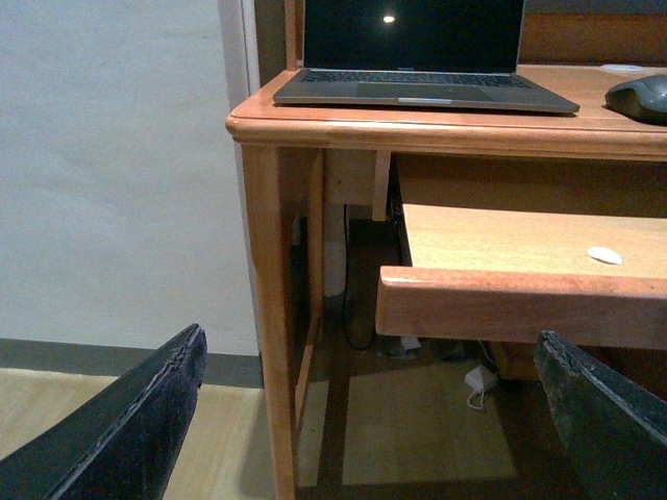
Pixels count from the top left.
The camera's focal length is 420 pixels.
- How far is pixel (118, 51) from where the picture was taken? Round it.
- Maybe 63 centimetres.
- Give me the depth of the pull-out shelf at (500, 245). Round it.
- It's about 34 centimetres away.
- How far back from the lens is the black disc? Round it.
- I don't see a black disc.
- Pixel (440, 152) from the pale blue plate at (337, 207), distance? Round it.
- I'd need a view that shows the pale blue plate, and this one doesn't.
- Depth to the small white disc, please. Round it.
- Roughly 33 centimetres from the viewpoint.
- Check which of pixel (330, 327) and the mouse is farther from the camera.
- I think pixel (330, 327).
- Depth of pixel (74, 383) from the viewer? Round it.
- The camera is 102 centimetres from pixel (74, 383).
